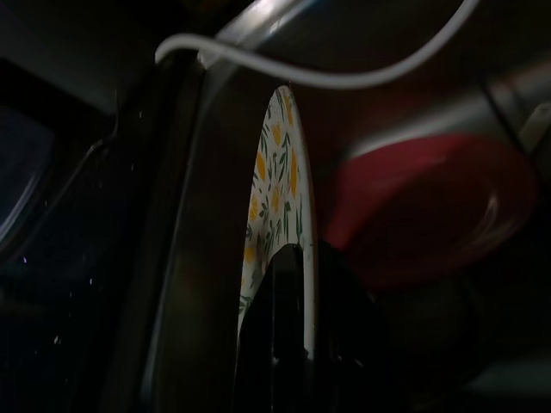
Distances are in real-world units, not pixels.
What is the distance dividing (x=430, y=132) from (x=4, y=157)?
544 millimetres

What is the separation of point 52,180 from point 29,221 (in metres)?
0.060

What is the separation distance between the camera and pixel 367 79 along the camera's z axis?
0.983ft

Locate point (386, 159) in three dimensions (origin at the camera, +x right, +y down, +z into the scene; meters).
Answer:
(0.116, -0.042, 0.365)

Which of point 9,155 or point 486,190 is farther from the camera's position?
point 9,155

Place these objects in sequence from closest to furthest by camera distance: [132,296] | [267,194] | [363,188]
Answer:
1. [267,194]
2. [132,296]
3. [363,188]

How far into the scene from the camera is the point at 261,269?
0.628 ft

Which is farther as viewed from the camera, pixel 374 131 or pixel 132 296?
pixel 374 131

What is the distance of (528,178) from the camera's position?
0.942 ft

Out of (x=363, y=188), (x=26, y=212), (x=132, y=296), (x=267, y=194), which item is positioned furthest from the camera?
(x=26, y=212)

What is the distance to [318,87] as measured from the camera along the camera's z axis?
32.7cm

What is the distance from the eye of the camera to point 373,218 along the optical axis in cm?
34.6

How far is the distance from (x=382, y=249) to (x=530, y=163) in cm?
14.3

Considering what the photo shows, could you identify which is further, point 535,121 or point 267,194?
point 535,121

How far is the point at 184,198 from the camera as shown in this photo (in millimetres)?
285

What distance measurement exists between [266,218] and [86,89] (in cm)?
27.9

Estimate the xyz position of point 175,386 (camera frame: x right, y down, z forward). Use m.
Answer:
(-0.061, 0.114, 0.212)

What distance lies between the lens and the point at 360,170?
1.250 ft

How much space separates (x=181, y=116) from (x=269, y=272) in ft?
0.889

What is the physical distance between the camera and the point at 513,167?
294 mm

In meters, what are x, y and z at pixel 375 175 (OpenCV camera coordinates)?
(0.105, -0.026, 0.367)

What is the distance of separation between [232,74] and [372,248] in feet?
0.687

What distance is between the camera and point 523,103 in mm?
315
